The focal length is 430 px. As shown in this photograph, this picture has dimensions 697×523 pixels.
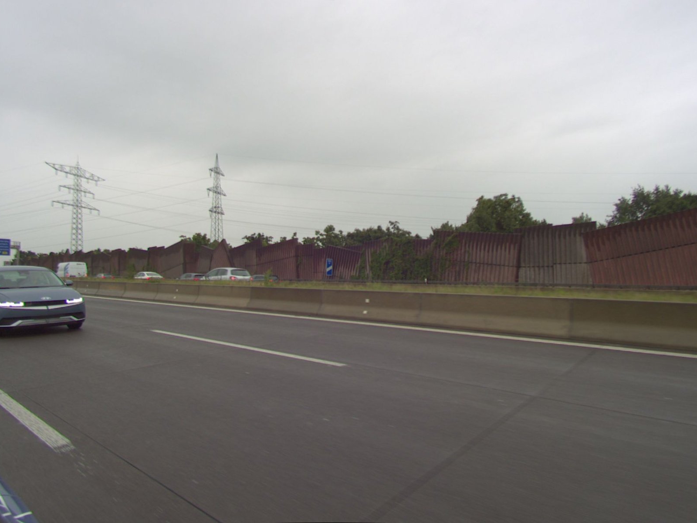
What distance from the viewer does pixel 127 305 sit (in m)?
17.9

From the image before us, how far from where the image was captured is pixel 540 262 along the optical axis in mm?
29820

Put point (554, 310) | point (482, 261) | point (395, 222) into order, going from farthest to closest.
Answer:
point (395, 222) → point (482, 261) → point (554, 310)

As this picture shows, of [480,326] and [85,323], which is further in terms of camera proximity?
[85,323]

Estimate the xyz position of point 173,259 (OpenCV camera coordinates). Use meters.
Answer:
(-24.67, -0.23, 60.20)

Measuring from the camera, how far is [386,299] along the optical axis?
471 inches

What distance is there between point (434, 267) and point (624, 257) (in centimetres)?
1241

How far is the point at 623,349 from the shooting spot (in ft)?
25.6

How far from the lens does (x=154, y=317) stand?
13.2 meters

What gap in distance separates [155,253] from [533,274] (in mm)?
53578

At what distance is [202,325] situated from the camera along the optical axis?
1136 centimetres

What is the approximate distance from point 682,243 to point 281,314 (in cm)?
2382

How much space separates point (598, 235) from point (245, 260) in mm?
35574

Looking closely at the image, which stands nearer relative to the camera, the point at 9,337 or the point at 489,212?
the point at 9,337

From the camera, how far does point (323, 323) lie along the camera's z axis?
11662 mm

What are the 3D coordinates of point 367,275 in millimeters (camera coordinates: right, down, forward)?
(1656, 1193, 38567)

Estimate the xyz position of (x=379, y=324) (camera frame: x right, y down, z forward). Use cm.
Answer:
(81, 162, 1164)

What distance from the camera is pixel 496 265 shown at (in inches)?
1238

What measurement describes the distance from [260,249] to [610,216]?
5986 cm

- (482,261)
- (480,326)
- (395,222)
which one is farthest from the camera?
(395,222)

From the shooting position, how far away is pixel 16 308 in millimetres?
11315

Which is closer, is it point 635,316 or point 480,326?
point 635,316

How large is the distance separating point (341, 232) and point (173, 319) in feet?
143
